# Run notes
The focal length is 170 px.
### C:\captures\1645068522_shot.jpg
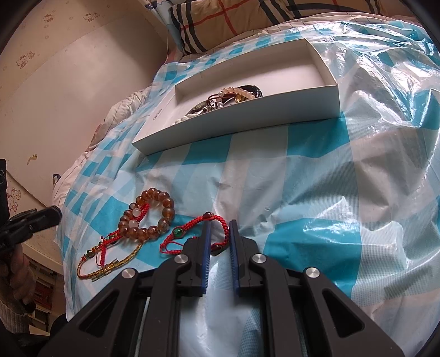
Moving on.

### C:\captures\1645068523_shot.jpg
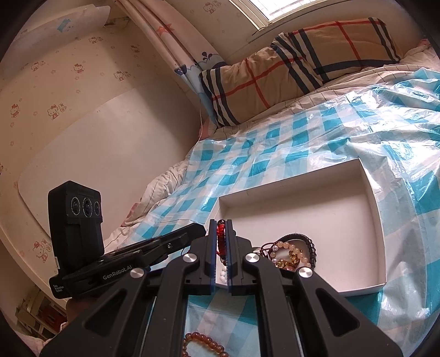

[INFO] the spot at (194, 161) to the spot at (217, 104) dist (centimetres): 39
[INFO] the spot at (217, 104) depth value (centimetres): 92
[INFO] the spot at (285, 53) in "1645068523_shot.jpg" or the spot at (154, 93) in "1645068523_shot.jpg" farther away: spot at (154, 93) in "1645068523_shot.jpg"
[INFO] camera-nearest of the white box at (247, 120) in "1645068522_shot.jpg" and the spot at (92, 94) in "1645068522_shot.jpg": white box at (247, 120) in "1645068522_shot.jpg"
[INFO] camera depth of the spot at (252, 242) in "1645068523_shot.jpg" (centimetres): 26
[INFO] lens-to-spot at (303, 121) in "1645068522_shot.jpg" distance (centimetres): 14
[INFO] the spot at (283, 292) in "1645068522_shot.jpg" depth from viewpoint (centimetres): 5
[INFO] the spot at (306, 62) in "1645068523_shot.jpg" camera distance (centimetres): 59
